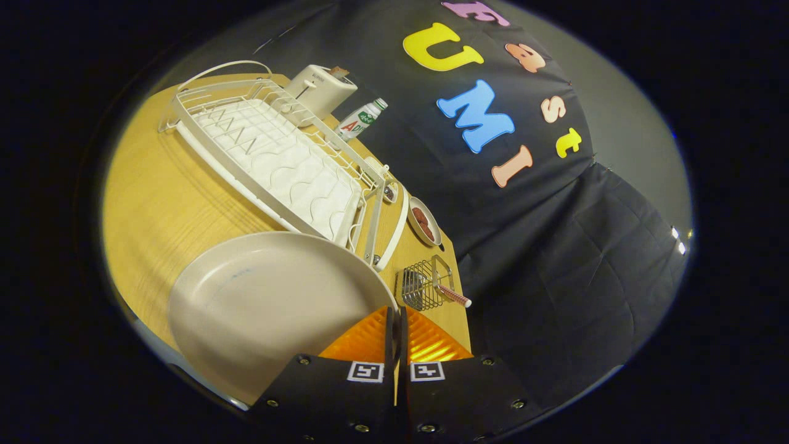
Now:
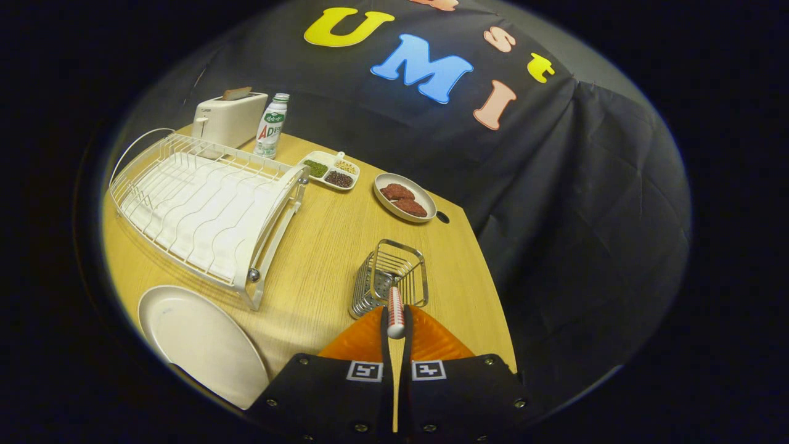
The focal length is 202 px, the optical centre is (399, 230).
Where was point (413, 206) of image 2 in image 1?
[428, 231]
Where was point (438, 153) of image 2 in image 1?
[449, 191]
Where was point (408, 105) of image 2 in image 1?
[447, 144]
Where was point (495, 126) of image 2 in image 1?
[503, 184]
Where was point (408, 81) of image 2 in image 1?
[459, 124]
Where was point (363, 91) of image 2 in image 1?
[420, 117]
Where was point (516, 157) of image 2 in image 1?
[507, 213]
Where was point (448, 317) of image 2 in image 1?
[440, 320]
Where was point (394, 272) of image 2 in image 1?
[427, 279]
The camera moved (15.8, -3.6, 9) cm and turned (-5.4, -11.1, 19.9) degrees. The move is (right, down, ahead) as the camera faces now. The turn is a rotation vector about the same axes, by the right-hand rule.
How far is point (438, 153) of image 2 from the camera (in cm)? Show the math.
In image 1: (449, 191)
Lens distortion: too large to triangulate
Estimated depth ≈ 81.0 cm
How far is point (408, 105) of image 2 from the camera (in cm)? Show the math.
In image 1: (447, 144)
Lens distortion: too large to triangulate
Estimated depth ≈ 64.5 cm
